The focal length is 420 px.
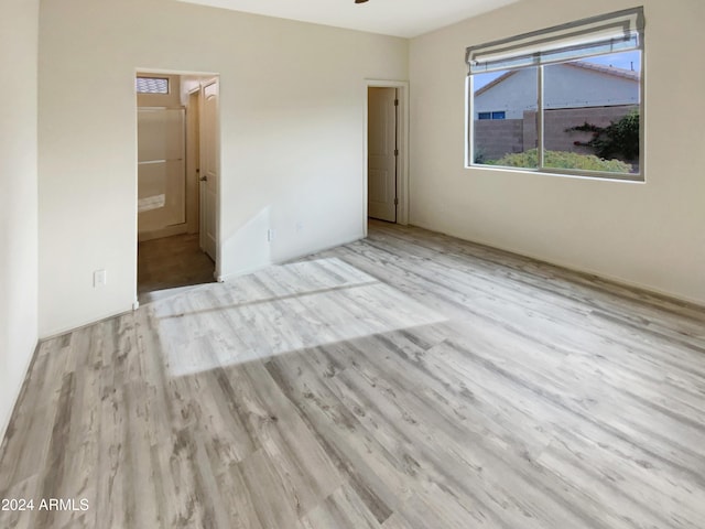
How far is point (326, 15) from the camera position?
4555 millimetres

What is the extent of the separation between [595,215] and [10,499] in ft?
15.4

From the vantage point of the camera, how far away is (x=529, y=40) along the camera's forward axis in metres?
4.42

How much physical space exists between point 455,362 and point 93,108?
10.7 ft

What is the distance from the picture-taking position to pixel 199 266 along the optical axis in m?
4.94

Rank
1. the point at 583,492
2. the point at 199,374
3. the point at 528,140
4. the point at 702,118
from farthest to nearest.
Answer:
the point at 528,140 > the point at 702,118 > the point at 199,374 > the point at 583,492

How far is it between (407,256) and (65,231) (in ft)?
11.1

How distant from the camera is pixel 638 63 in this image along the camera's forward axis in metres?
3.73

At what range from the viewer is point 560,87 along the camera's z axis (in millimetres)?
4449

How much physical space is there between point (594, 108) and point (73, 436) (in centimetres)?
491

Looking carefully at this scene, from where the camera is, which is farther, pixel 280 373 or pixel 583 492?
pixel 280 373

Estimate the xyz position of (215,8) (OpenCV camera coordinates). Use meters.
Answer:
(-1.29, -2.41, 3.98)

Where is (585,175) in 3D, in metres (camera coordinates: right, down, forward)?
(2.35, -0.90, 4.28)

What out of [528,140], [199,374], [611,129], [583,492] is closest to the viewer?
[583,492]

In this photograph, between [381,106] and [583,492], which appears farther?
[381,106]

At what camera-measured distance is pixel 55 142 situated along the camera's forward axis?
3.09 m

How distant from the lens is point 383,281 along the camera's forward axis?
4219 mm

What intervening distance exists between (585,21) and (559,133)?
1.06 metres

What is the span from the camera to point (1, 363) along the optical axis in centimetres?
201

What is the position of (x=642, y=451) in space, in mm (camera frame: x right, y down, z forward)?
(1286, 827, 1877)

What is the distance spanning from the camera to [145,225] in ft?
20.1

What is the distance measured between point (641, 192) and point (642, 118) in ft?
2.11
